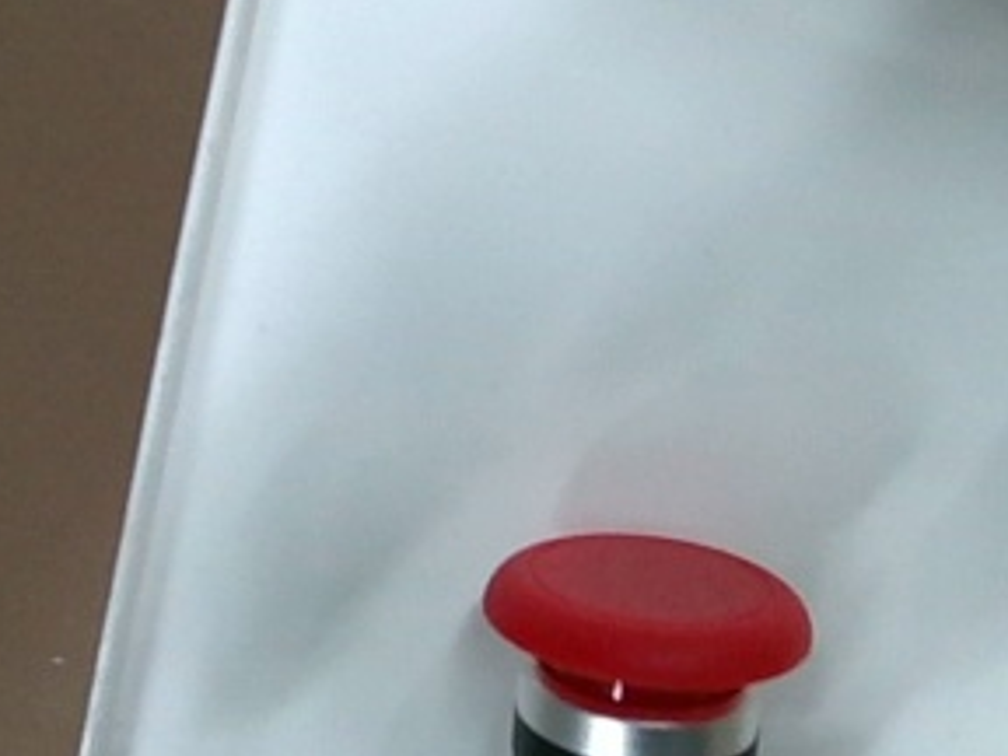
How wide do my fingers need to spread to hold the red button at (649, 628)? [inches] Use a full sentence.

The red button at (649, 628) is approximately 1.5 inches in width.

